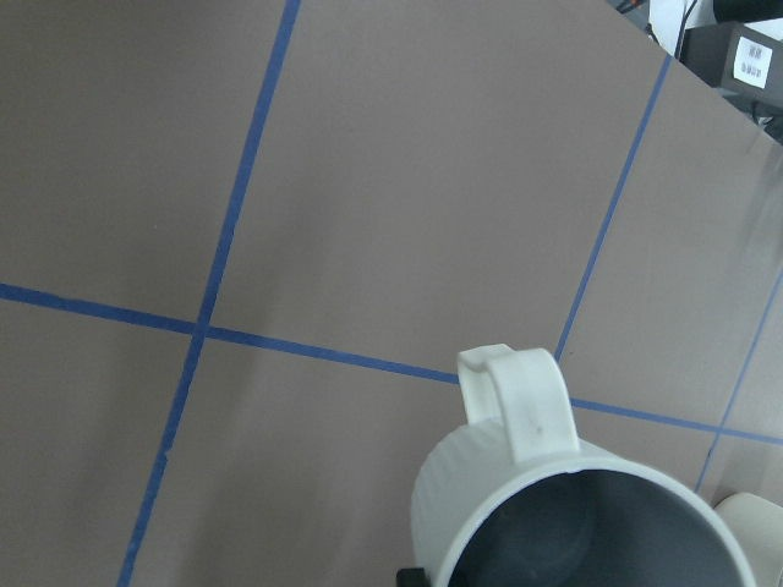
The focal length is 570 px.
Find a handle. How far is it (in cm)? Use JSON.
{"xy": [515, 385], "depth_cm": 17.7}
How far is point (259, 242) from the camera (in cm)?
44.9
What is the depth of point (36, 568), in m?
0.422
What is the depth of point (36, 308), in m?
0.384
